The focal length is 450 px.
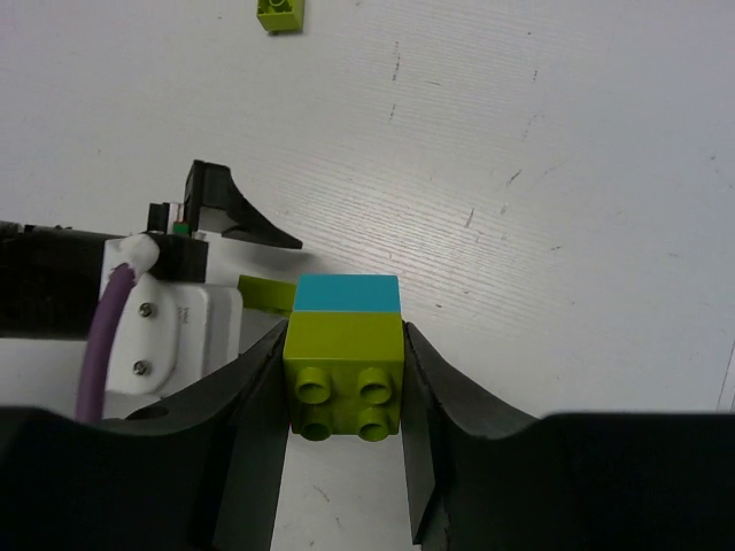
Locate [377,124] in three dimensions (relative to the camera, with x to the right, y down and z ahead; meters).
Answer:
(0.007, -0.124, 0.353)

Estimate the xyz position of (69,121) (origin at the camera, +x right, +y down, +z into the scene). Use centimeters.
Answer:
(-27.3, -14.7, 40.6)

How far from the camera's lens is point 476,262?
0.33m

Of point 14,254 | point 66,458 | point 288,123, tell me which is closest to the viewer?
point 66,458

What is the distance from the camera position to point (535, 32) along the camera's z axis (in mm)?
338

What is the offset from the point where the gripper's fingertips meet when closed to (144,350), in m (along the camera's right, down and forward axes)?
(-0.072, 0.007, 0.007)

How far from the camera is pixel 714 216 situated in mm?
303

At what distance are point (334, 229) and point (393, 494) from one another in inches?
7.88

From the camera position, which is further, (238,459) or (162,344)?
(162,344)

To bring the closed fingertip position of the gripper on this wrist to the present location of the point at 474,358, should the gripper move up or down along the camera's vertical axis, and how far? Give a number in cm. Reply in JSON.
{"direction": "down", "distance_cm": 3.8}

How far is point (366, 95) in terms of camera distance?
357mm

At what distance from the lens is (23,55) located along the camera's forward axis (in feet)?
1.39

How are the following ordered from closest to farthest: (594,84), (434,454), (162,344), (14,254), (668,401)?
(434,454) → (162,344) → (14,254) → (668,401) → (594,84)

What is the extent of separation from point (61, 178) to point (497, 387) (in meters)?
0.41

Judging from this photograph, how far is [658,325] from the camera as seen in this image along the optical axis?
0.30m

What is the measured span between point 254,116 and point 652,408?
0.37 metres

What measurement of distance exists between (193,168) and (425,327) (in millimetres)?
192

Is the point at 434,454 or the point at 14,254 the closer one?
the point at 434,454

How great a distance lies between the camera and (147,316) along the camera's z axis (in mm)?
158

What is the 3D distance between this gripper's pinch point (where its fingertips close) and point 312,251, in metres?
0.21

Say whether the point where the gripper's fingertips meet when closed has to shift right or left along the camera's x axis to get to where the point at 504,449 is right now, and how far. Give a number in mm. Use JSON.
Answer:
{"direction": "right", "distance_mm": 20}

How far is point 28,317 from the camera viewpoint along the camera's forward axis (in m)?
0.20

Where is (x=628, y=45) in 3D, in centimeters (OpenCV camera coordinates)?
(19.1, -17.3, 32.5)

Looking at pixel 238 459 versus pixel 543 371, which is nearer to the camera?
pixel 238 459

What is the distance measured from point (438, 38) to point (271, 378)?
1.105 ft

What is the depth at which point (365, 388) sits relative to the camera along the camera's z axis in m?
0.12

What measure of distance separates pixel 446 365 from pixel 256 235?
0.659ft
